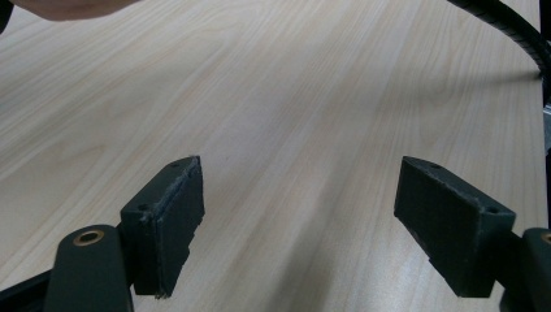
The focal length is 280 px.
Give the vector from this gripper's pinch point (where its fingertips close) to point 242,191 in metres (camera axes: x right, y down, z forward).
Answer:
(-0.027, 0.012, 0.038)

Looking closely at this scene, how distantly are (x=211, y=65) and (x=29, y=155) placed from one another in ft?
0.398

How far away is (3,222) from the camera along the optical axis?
13.6 cm

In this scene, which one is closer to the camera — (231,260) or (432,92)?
(231,260)

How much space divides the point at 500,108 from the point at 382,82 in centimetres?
8.3

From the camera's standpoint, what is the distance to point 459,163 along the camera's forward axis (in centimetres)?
16.9

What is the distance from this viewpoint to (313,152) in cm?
16.8

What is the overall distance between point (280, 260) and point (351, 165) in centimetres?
6.8

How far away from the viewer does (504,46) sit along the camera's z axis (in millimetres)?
236

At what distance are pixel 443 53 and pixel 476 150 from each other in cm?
9.4

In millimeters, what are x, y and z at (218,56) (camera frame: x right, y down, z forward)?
(-42, -74, 209)

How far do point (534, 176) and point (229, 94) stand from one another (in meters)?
0.194

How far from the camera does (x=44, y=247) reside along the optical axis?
0.130 m

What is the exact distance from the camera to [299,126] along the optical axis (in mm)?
177

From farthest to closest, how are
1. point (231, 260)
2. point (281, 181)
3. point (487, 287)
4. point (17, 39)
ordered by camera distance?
point (17, 39)
point (281, 181)
point (231, 260)
point (487, 287)

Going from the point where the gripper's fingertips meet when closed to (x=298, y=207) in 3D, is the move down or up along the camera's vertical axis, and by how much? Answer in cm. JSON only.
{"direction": "down", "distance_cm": 1.9}

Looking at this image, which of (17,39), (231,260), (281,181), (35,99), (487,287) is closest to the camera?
(487,287)

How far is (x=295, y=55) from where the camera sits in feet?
0.705

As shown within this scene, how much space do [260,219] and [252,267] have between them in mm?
24

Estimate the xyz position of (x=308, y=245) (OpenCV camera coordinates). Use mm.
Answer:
(16, 43, 138)

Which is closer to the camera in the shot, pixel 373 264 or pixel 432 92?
pixel 373 264

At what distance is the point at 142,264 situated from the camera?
67 millimetres

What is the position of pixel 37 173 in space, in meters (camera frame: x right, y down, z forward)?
(-0.128, 0.009, 0.150)

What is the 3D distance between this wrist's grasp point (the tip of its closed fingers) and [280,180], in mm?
44

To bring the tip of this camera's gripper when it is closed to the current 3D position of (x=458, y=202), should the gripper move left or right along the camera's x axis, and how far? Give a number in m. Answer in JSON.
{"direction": "right", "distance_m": 0.037}

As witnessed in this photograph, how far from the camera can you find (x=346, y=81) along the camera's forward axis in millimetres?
202
